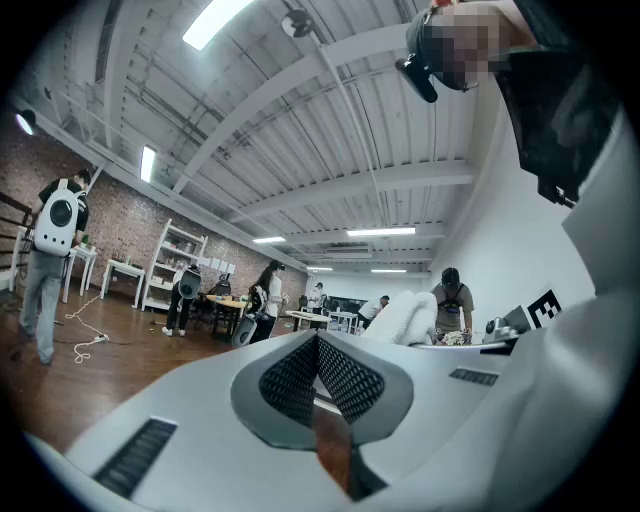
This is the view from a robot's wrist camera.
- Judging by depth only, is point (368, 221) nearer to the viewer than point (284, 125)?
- no
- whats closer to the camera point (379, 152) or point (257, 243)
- Going with point (379, 152).
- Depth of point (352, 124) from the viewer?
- The depth is 4.8 ft.
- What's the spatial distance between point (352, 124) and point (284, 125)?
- Approximately 2.8 ft.
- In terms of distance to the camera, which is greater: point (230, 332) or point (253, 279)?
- Point (253, 279) lies farther out.
